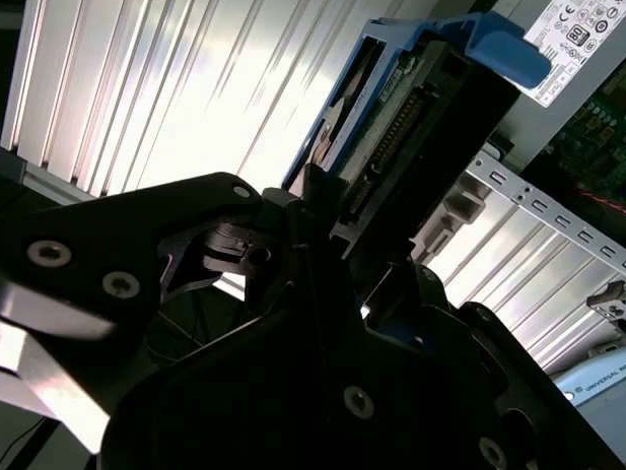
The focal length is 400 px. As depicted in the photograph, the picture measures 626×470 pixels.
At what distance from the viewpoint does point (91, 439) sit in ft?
0.221

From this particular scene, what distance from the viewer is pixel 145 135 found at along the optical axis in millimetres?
474

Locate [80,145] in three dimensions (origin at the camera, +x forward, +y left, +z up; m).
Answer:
(0.488, 0.286, 0.110)

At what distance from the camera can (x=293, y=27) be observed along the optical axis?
404 mm

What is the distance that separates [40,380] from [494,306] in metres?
0.548

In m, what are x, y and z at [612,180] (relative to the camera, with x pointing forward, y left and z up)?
(0.420, -0.316, 0.058)

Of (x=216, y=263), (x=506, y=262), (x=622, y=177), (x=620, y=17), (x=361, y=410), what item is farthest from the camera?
(x=506, y=262)

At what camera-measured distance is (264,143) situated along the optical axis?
463mm

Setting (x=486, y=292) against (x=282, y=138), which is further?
(x=486, y=292)

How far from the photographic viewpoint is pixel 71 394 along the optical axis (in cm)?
6.7

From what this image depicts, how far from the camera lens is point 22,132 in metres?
0.487

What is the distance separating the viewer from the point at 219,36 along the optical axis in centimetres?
41.4

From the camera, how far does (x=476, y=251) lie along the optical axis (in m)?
0.498

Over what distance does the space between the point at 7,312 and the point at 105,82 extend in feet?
1.525

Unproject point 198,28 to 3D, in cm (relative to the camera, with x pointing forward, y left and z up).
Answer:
(41.4, 11.9, 21.4)

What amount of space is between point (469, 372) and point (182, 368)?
5.8cm

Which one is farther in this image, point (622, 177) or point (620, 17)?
point (622, 177)

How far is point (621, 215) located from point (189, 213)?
325 mm

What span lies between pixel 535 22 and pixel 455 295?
0.359m

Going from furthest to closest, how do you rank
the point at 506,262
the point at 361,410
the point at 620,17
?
the point at 506,262 > the point at 620,17 > the point at 361,410

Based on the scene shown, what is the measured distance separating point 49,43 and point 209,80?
182 millimetres

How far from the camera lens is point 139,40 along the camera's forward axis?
0.424 metres

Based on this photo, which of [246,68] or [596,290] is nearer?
[246,68]
